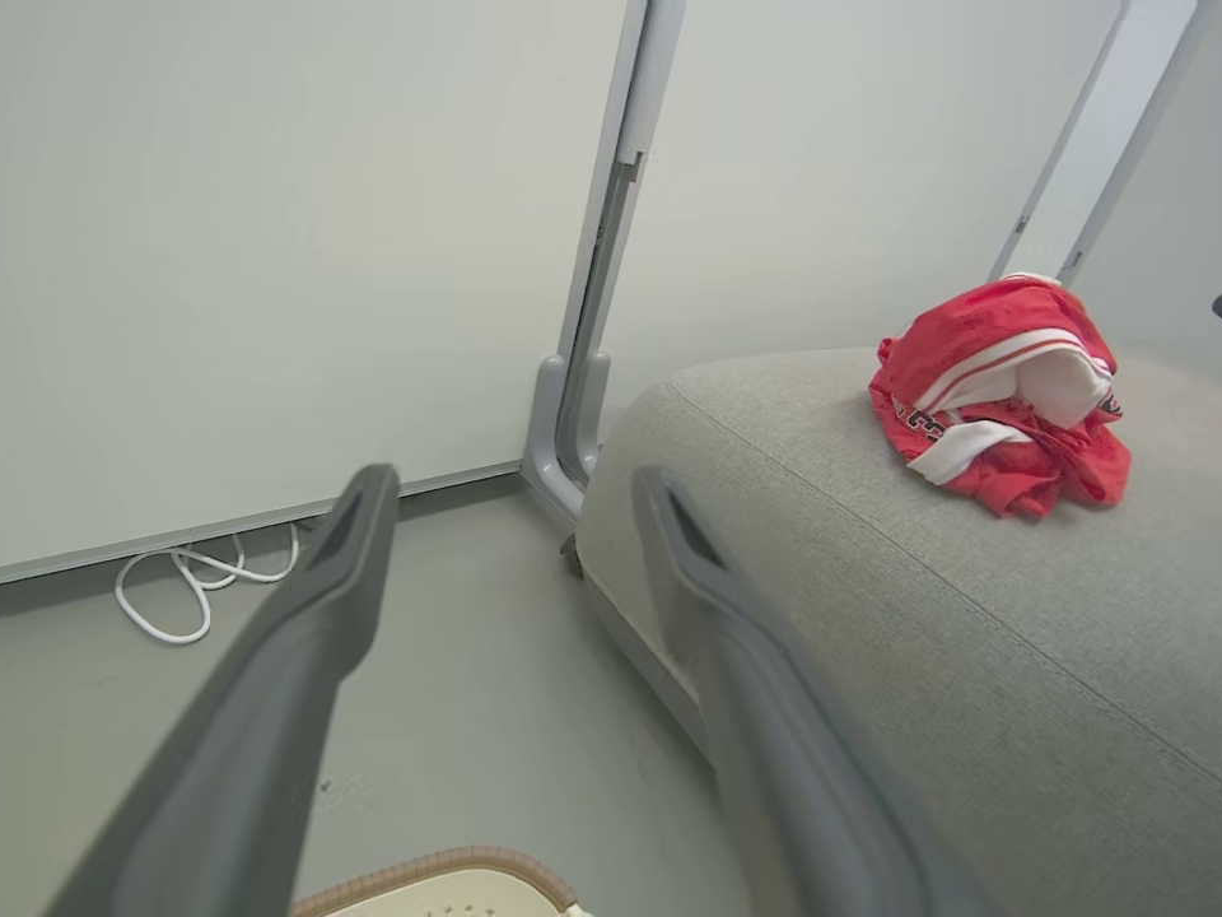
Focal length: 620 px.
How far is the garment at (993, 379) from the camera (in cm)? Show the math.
Physical span: about 15.3 cm
Opposite edges: (976, 288), (1018, 511)
Span in pixels = sqrt((1018 - 976)^2 + (511 - 288)^2) = 227 px
Distance = focal length * physical span / span in pixels = 620 * 15.3 / 227 = 41.8 cm
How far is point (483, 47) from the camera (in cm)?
57.7
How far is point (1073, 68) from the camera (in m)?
1.079
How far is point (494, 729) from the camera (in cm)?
61.0
